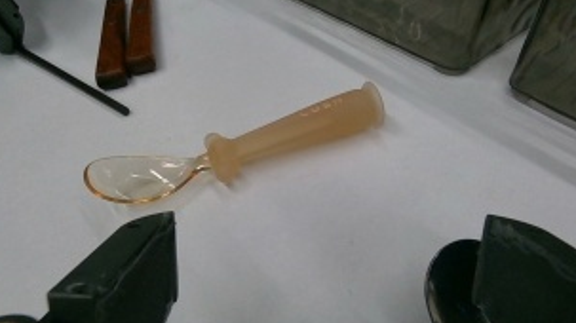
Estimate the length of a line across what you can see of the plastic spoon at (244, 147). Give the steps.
Actual span ≈ 13.4 cm
Opposite edges: (91, 191), (383, 108)
Apparent span = √((383 − 91)² + (191 − 108)²) = 304 px
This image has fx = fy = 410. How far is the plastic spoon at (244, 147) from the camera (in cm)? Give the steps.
Distance from the camera = focal length × actual span / apparent span = 410 × 13.4 / 304 = 18.1 cm
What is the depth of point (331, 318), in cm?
13.6
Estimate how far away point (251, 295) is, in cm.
14.4
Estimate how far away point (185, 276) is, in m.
0.151
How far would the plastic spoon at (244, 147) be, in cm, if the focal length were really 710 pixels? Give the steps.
Distance from the camera = focal length × actual span / apparent span = 710 × 13.4 / 304 = 31.3 cm
